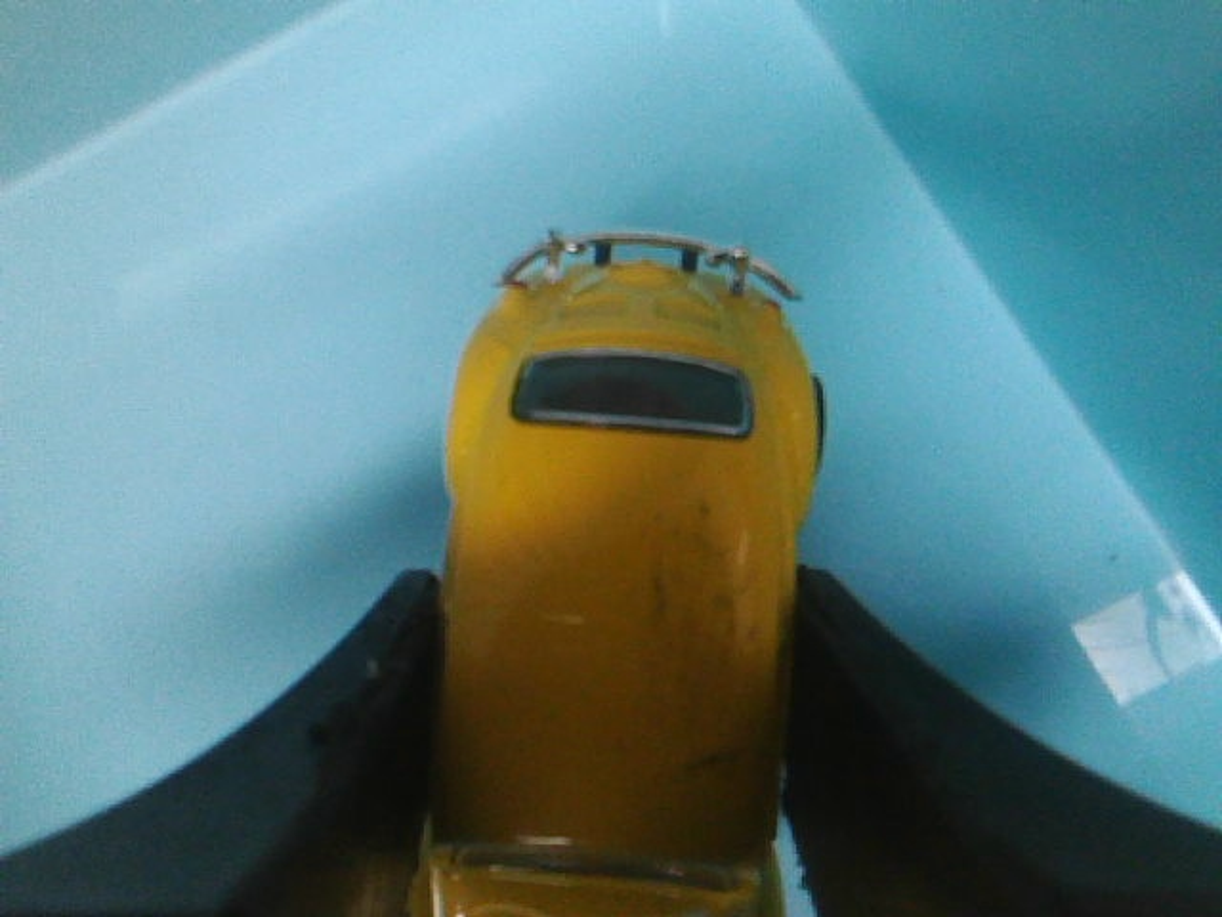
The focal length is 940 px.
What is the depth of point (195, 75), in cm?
18.7
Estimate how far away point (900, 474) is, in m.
0.168
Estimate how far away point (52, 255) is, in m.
0.187
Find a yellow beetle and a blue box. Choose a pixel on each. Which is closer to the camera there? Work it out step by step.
Yellow beetle: pixel (619, 595), depth ≈ 9.1 cm
Blue box: pixel (230, 383), depth ≈ 18.1 cm
Compare the depths: 9.1 < 18.1
Answer: yellow beetle
